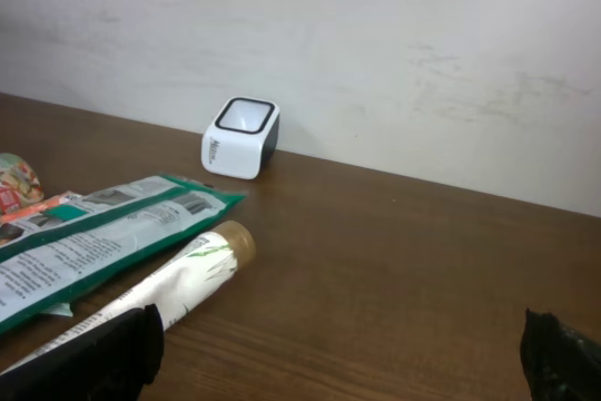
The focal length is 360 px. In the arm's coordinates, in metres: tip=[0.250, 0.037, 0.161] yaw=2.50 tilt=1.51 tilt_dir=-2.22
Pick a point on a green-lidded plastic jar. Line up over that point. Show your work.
Green-lidded plastic jar: at (10, 189)
Spot straight below the gripper: below the picture
Error right in the picture ≈ -0.308 m
Error up in the picture ≈ 0.244 m
Picture right, in the arm's axes = (cos(yaw), sin(yaw)) = (cos(2.50), sin(2.50)) = (-0.801, 0.598)
Picture up, in the arm's axes = (-sin(yaw), cos(yaw)) = (-0.598, -0.801)
Move = error right · picture right + error up · picture up = -0.308 · (-0.801, 0.598) + 0.244 · (-0.598, -0.801) = (0.101, -0.380) m
Target = tip + move = (0.250, 0.037) + (0.101, -0.380) = (0.351, -0.343) m
Length of the move = √(0.101² + (-0.380)²) = 0.393 m
Already lined up (within 0.02 m)? 0.393 ≥ 0.02, so no
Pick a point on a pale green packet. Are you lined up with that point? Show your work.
Pale green packet: at (134, 217)
Spot straight below the gripper: below the picture
Error right in the picture ≈ -0.170 m
Error up in the picture ≈ 0.210 m
Picture right, in the arm's axes = (cos(yaw), sin(yaw)) = (cos(2.50), sin(2.50)) = (-0.801, 0.598)
Picture up, in the arm's axes = (-sin(yaw), cos(yaw)) = (-0.598, -0.801)
Move = error right · picture right + error up · picture up = -0.170 · (-0.801, 0.598) + 0.210 · (-0.598, -0.801) = (0.011, -0.270) m
Target = tip + move = (0.250, 0.037) + (0.011, -0.270) = (0.261, -0.233) m
Length of the move = √(0.011² + (-0.270)²) = 0.270 m
Lined up (within 0.02 m)? 0.270 ≥ 0.02, so no
